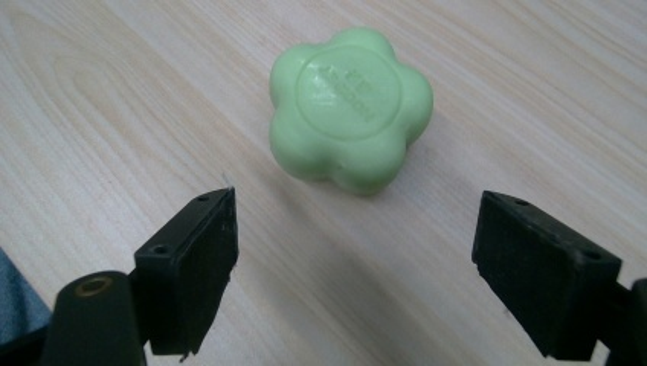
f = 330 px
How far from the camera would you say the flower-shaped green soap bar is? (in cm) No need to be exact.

12

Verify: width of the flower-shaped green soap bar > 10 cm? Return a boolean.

False

